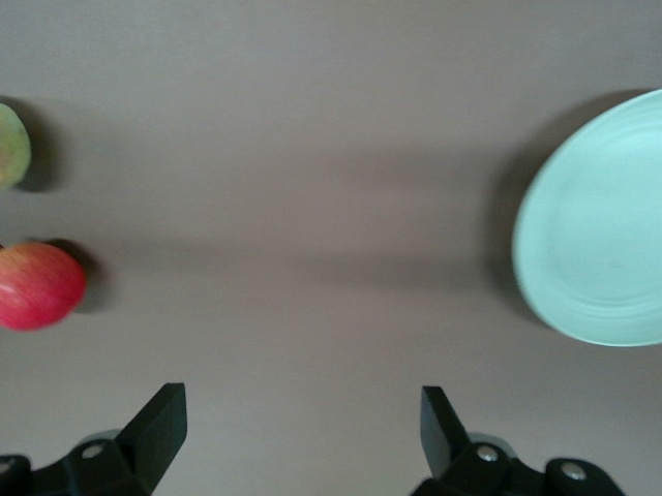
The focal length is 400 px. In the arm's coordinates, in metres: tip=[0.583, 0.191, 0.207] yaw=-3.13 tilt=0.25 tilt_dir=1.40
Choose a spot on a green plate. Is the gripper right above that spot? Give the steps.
Green plate: pixel (605, 226)
Spot straight below the gripper: (329, 233)
Error right in the image ≈ 0.239 m
Error up in the image ≈ 0.010 m
Image right, in the arm's axes = (cos(yaw), sin(yaw)) = (cos(-3.13), sin(-3.13)) = (-1.000, -0.012)
Image up, in the arm's axes = (-sin(yaw), cos(yaw)) = (0.012, -1.000)
Move = error right × image right + error up × image up = 0.239 × (-1.000, -0.012) + 0.010 × (0.012, -1.000) = (-0.239, -0.013) m
Goal = tip + move = (0.583, 0.191) + (-0.239, -0.013) = (0.344, 0.178) m
Length of the move = √((-0.239)² + (-0.013)²) = 0.239 m
Lined up (within 0.02 m)? 0.239 ≥ 0.02, so no
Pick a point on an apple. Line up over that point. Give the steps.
Apple: pixel (36, 284)
Spot straight below the gripper: (329, 233)
Error right in the image ≈ -0.240 m
Error up in the image ≈ -0.027 m
Image right, in the arm's axes = (cos(yaw), sin(yaw)) = (cos(-3.13), sin(-3.13)) = (-1.000, -0.012)
Image up, in the arm's axes = (-sin(yaw), cos(yaw)) = (0.012, -1.000)
Move = error right × image right + error up × image up = -0.240 × (-1.000, -0.012) + (-0.027) × (0.012, -1.000) = (0.240, 0.030) m
Goal = tip + move = (0.583, 0.191) + (0.240, 0.030) = (0.823, 0.221) m
Length of the move = √(0.240² + 0.030²) = 0.242 m
Already lined up (within 0.02 m)? 0.242 ≥ 0.02, so no
